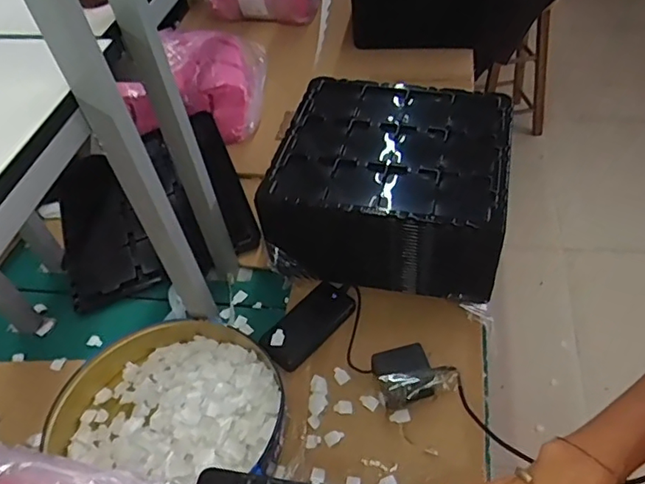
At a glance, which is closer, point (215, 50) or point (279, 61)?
point (215, 50)

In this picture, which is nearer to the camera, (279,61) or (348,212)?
(348,212)

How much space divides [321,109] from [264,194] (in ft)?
0.826

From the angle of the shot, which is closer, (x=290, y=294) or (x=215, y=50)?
(x=290, y=294)

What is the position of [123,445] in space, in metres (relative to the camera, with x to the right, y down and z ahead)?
(-0.271, 0.278, 0.768)

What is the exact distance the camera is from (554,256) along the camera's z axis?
1802mm

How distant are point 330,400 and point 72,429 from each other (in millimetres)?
366

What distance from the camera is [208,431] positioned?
746mm

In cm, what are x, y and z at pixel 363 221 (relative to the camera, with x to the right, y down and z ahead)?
(6.1, -3.0, 81.7)

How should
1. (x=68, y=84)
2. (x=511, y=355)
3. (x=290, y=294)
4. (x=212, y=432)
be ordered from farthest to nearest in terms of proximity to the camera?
(x=511, y=355)
(x=290, y=294)
(x=212, y=432)
(x=68, y=84)

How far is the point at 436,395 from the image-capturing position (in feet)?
2.494

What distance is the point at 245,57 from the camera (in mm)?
1306

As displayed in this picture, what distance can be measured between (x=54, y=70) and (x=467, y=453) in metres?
0.650

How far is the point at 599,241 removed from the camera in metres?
1.929

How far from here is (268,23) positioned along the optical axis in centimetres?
159.7

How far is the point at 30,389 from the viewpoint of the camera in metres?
0.879

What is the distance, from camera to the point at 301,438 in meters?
0.770

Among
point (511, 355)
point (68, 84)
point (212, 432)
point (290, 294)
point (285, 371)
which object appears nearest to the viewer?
point (68, 84)

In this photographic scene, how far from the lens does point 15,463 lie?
1.884ft

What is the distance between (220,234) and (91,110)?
393mm

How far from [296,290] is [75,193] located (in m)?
0.532

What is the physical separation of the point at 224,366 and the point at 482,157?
50.6 centimetres

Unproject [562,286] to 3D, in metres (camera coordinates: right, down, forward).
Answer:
(0.768, 0.143, 1.708)
